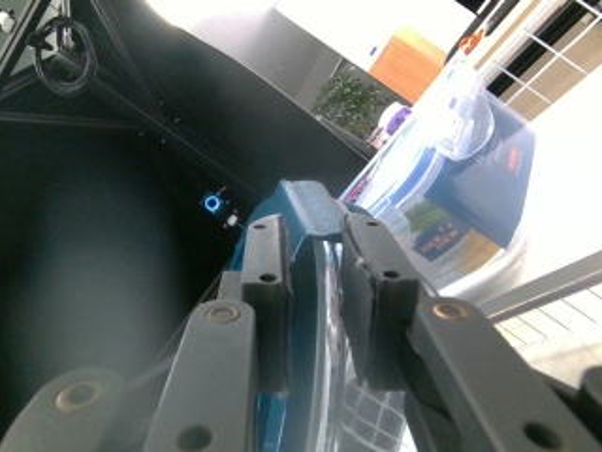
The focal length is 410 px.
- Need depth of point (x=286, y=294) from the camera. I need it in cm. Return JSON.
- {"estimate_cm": 8.2}
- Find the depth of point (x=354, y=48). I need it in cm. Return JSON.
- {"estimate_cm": 371.9}
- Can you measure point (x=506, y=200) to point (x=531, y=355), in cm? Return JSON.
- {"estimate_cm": 28.7}
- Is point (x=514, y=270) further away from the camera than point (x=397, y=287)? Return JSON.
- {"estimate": true}
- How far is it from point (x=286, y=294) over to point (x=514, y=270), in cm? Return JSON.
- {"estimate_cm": 15.3}
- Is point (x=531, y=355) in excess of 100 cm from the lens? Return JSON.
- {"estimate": false}
